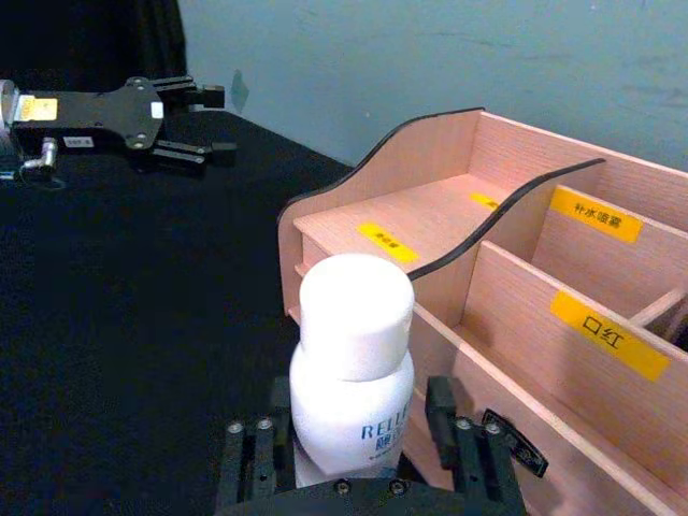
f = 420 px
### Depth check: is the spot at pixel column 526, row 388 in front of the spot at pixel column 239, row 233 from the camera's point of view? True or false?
True.

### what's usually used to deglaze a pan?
wine or stock

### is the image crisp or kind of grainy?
a bit grainy and soft

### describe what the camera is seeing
A gripper is around a white capped bottle beside a light wooden organizer with yellow labels, with another black robot gripper over a dark surface at the left.

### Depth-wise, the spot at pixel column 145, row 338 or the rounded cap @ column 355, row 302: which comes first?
The rounded cap @ column 355, row 302.

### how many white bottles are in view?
just one

